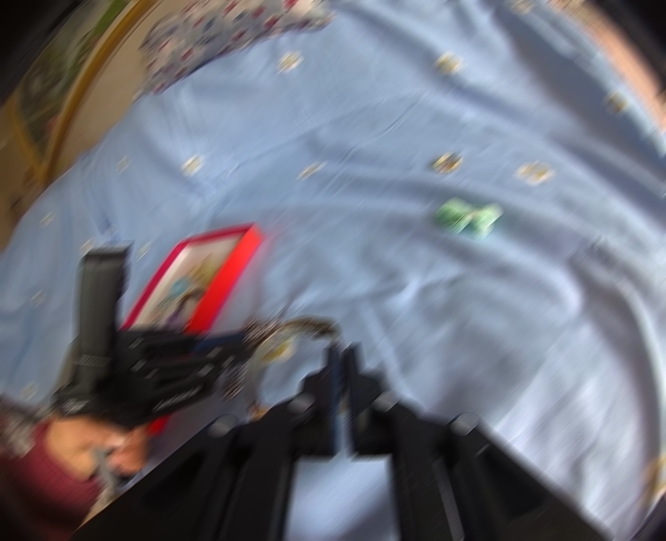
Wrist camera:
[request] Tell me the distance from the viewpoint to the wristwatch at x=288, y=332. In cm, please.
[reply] 14.2
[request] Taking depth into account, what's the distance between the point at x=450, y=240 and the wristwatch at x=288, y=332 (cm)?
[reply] 14.2
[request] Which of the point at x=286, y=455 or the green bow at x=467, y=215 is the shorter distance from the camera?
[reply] point at x=286, y=455
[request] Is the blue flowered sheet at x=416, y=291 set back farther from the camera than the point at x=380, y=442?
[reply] Yep.
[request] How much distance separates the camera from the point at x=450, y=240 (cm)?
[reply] 18.9
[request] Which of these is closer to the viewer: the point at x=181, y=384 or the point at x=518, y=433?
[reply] point at x=518, y=433
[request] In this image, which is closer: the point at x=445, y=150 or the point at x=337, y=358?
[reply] point at x=337, y=358
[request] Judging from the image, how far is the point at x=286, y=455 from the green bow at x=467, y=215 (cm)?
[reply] 18.9
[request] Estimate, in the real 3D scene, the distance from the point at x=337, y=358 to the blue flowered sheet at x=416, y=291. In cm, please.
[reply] 9.8
